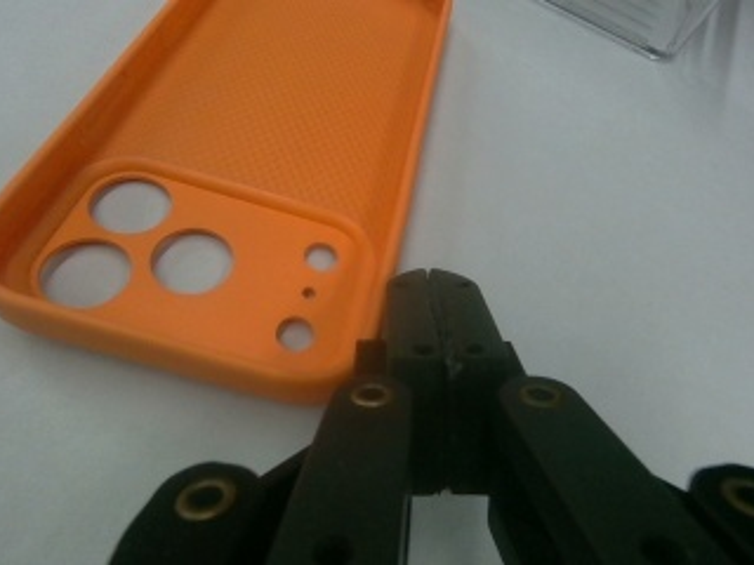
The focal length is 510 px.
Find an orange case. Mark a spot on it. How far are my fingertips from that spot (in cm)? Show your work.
Where the fingertips would meet: pixel (421, 316), depth ≈ 11.4 cm
Orange case: pixel (258, 109), depth ≈ 13.7 cm
Ahead = object depth − fingertip depth = 13.7 − 11.4 = 2.3 cm
Right of the fingertips ≈ -4.2 cm
Down from the fingertips ≈ -5.4 cm
Distance = √(ahead² + right² + down²) = √(2.3² + (-4.2)² + (-5.4)²) = 7.2 cm
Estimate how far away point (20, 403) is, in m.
0.092
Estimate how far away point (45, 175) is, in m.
0.108
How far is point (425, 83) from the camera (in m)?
0.152
